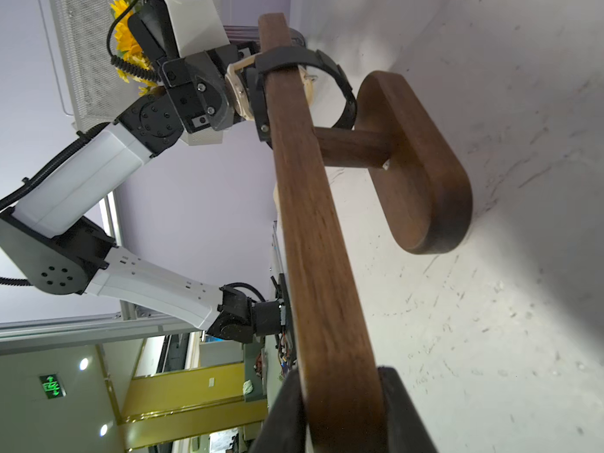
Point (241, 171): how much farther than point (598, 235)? 708 mm
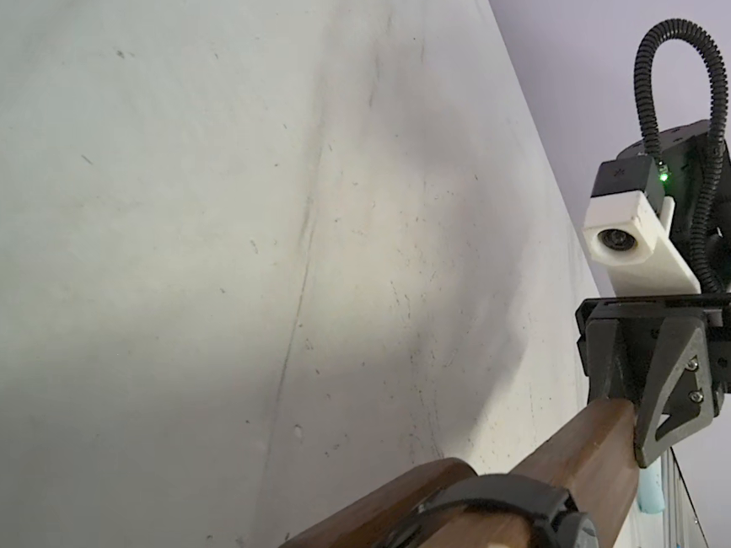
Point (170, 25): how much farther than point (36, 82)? 48 mm
